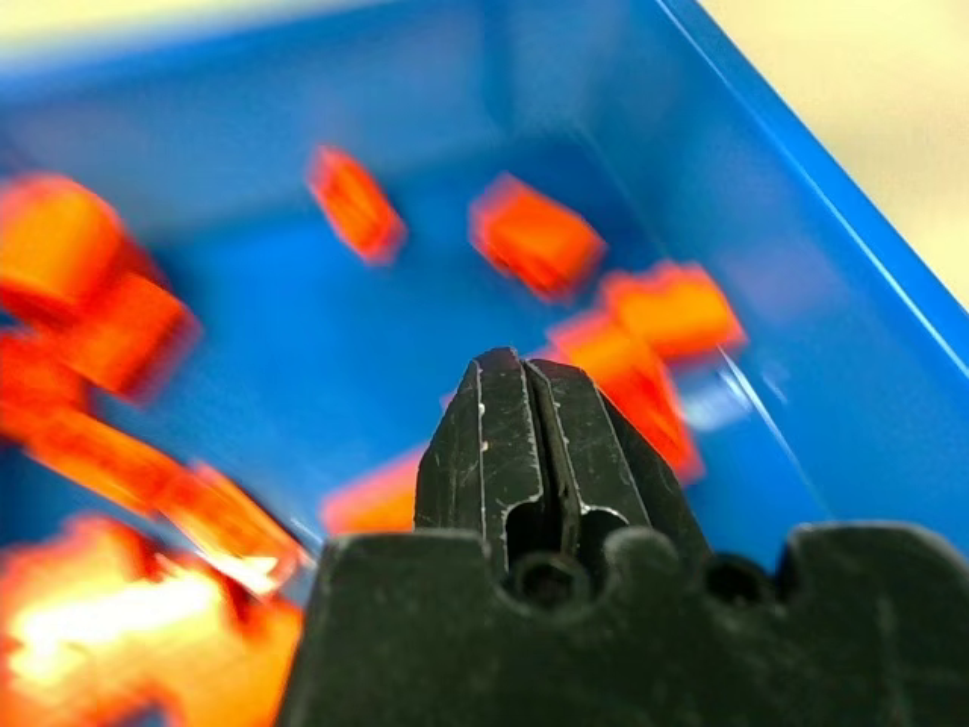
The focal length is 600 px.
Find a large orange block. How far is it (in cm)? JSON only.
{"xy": [533, 238], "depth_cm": 17.6}
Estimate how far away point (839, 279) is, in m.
0.129
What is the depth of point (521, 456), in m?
0.069
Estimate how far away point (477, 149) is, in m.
0.200
